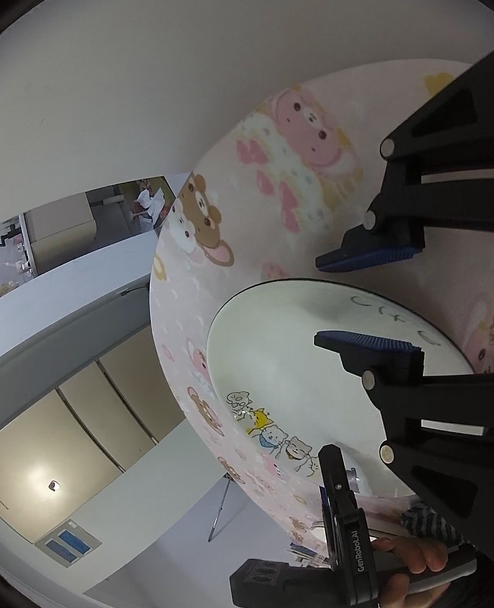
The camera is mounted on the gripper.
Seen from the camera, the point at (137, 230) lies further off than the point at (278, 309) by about 145.3cm.
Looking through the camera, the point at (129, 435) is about 98.6cm away.
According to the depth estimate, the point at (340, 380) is 15.2cm from the camera.
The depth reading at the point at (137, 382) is 108.5cm.
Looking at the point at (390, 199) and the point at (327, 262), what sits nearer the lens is the point at (390, 199).
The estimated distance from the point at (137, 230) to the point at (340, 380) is 177.1cm.
